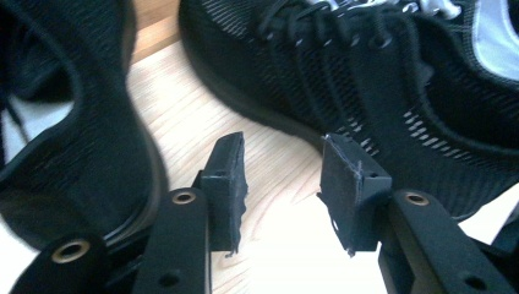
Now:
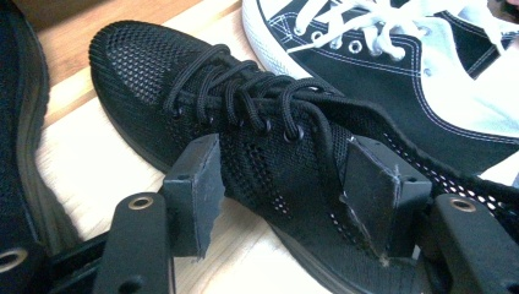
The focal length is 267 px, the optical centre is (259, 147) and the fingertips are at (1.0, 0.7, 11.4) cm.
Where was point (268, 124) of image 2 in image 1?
[355, 39]
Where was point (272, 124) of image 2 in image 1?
[359, 38]
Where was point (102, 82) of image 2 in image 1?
[192, 20]
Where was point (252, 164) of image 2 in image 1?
[334, 75]
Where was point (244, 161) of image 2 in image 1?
[326, 74]
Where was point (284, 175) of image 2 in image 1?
[366, 82]
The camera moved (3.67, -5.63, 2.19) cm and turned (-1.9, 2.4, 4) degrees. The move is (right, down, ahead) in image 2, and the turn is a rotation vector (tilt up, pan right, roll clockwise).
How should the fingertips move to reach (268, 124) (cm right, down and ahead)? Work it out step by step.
Same point in image 1: (355, 39)
Lens distortion: small
Corrected for the turn = (355, 39) rotated by (1.9, -2.4, -4) degrees = (336, 24)
Disparity in y = 24 - 124 = -100 px
Pixels from centre = 24 - 147 = -123 px
Depth = (focal length * move down - pixels from centre * move ahead) / disparity = (267 * (-5.63) - (-123) * 2.19) / (-100) = (-1503.21 - (-269.37)) / (-100) = -1233.84 / (-100) = 12.3 cm
Right of the camera = (x - centre x) * depth / focal length = (268 - 259) * 12.3 / 267 = 0.4 cm
Down from the camera = (y - centre y) * depth / focal length = (124 - 147) * 12.3 / 267 = -1.1 cm
From the fingertips = (right, down, depth) - fingertips = (0.4, -1.1, 12.3) - (1.0, 0.7, 11.4) = (-0.6, -1.8, 0.9) cm
Between the fingers? maybe
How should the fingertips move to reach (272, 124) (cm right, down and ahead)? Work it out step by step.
Same point in image 1: (359, 38)
Lens distortion: small
Corrected for the turn = (359, 38) rotated by (1.9, -2.4, -4) degrees = (340, 23)
Disparity in y = 23 - 124 = -101 px
Pixels from centre = 23 - 147 = -124 px
Depth = (focal length * move down - pixels from centre * move ahead) / disparity = (267 * (-5.63) - (-124) * 2.19) / (-101) = (-1503.21 - (-271.56)) / (-101) = -1231.65 / (-101) = 12.2 cm
Right of the camera = (x - centre x) * depth / focal length = (272 - 259) * 12.2 / 267 = 0.6 cm
Down from the camera = (y - centre y) * depth / focal length = (124 - 147) * 12.2 / 267 = -1.1 cm
From the fingertips = (right, down, depth) - fingertips = (0.6, -1.1, 12.2) - (1.0, 0.7, 11.4) = (-0.4, -1.8, 0.8) cm
Between the fingers? maybe
